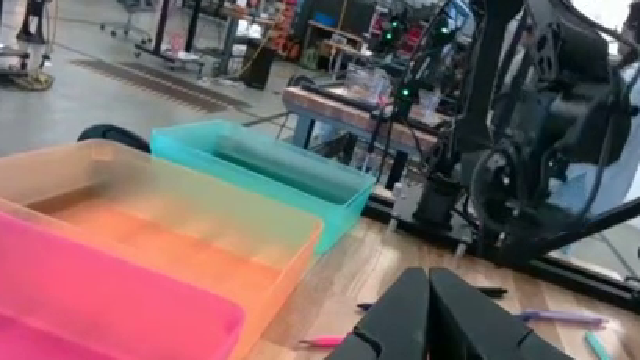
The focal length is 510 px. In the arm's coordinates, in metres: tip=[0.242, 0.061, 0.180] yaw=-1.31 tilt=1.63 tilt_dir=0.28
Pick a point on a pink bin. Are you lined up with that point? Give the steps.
Pink bin: at (28, 320)
Spot straight below the gripper: below the picture
Offset right in the picture ≈ -0.206 m
Offset up in the picture ≈ 0.205 m
Picture right, in the arm's axes = (cos(yaw), sin(yaw)) = (cos(-1.31), sin(-1.31)) = (0.258, -0.966)
Picture up, in the arm's axes = (-sin(yaw), cos(yaw)) = (0.966, 0.258)
Move = offset right × picture right + offset up × picture up = -0.206 × (0.258, -0.966) + 0.205 × (0.966, 0.258) = (0.145, 0.252) m
New position = tip + move = (0.242, 0.061) + (0.145, 0.252) = (0.387, 0.313) m
Length of the move = √(0.145² + 0.252²) = 0.291 m
Lined up (within 0.02 m)? 0.291 ≥ 0.02, so no
